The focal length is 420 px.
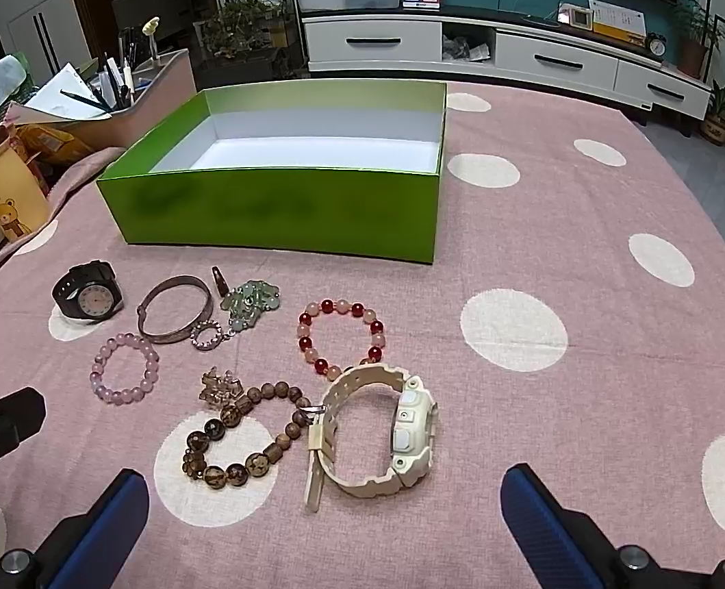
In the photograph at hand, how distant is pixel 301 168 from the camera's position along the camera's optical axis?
0.859 ft

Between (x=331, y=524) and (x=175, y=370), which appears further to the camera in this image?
(x=175, y=370)

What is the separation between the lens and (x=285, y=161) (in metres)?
0.42

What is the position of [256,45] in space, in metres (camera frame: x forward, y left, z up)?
(1.755, 0.479, 1.233)

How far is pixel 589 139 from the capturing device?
0.47 meters

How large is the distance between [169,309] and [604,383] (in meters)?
0.30

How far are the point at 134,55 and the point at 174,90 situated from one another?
0.10m

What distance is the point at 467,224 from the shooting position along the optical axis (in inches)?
13.21

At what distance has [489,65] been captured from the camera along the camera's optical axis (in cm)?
164.4

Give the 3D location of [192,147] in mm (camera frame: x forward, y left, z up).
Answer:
(429, 186, 171)

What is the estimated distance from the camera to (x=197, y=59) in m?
2.76

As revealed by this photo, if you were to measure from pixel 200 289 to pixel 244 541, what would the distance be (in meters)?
0.19

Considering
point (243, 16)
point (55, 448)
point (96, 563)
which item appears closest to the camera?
point (96, 563)

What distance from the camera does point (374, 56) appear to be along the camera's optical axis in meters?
1.69

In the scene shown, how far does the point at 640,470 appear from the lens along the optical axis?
0.18 m

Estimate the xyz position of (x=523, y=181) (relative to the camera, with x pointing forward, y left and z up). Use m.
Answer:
(0.385, -0.158, 0.114)

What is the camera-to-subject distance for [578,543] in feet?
0.23

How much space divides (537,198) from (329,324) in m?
0.24

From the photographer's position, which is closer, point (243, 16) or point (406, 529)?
point (406, 529)

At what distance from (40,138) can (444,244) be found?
0.52 metres

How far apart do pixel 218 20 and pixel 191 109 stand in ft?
5.56

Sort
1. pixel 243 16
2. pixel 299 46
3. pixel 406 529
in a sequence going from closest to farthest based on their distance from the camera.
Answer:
pixel 406 529, pixel 243 16, pixel 299 46

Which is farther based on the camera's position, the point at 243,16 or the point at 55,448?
the point at 243,16
